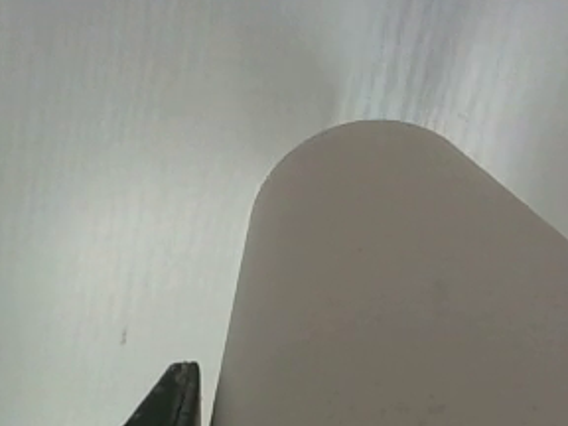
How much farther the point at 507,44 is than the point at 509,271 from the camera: 125 mm.
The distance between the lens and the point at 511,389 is 78 mm.
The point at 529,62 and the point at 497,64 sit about 10 mm from each other.
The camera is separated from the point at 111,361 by 258 mm.
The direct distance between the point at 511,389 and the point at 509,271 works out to 37 mm.
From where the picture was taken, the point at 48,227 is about 237 mm away.
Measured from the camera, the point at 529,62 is 242 mm away.
